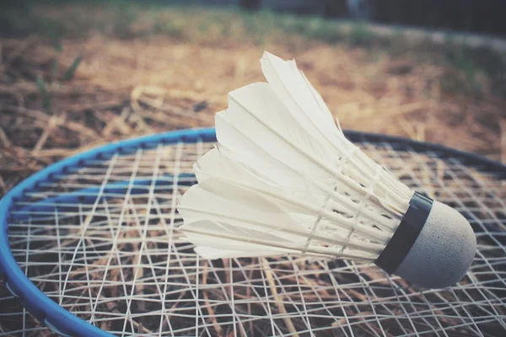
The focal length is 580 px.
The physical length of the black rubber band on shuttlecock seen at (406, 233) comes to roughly 2.6 cm.
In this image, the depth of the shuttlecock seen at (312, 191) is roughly 17.5 cm.
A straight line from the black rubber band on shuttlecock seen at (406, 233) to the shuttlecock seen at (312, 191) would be 3.1 cm long.
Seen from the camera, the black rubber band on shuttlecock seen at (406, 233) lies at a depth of 17.5 cm.
